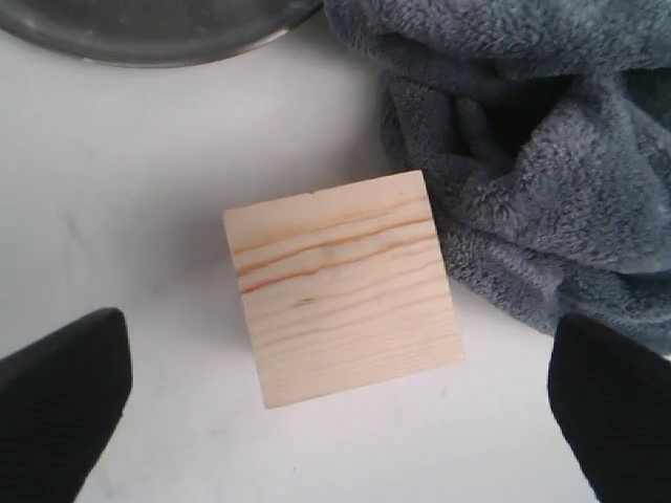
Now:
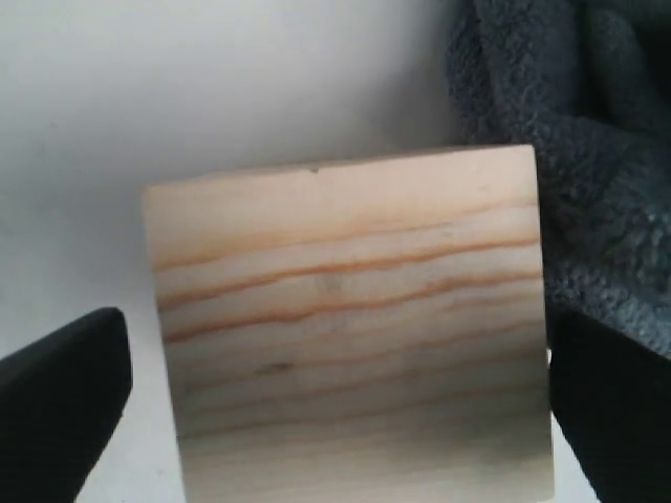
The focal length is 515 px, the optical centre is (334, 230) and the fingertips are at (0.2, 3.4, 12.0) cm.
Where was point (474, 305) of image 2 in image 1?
[405, 255]
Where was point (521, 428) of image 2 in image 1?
[441, 318]
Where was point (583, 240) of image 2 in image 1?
[457, 211]
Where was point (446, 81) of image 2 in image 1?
[381, 144]
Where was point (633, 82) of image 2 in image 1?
[479, 134]
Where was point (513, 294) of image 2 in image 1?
[424, 247]
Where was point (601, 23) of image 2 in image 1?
[463, 106]
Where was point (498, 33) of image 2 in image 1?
[407, 114]
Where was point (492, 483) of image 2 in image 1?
[430, 352]
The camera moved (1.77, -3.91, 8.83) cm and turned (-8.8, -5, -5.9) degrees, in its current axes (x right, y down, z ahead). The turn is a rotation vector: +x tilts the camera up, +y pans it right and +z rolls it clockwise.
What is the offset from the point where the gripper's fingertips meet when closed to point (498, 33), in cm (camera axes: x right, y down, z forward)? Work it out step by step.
Match in image 1: (407, 114)
Lens distortion: small
Corrected for the turn = (407, 114) rotated by (8.8, 5, 5.9) degrees = (475, 36)
Shift in x = 475 - 498 = -23 px
Pixels from centre = 475 - 334 = 141 px
Depth = (focal length * move right - pixels from centre * move ahead) / shift = (515 * 1.77 - 141 * 8.83) / (-23) = (911.55 - 1245.03) / (-23) = -333.48 / (-23) = 14.5 cm
Right of the camera = (x - centre x) * depth / focal length = (498 - 334) * 14.5 / 515 = 4.6 cm
Down from the camera = (y - centre y) * depth / focal length = (33 - 230) * 14.5 / 515 = -5.5 cm
Offset = (right, down, depth) - fingertips = (4.6, -5.5, 14.5) - (0.2, 3.4, 12.0) = (4.4, -8.9, 2.5) cm
Between the fingers? no
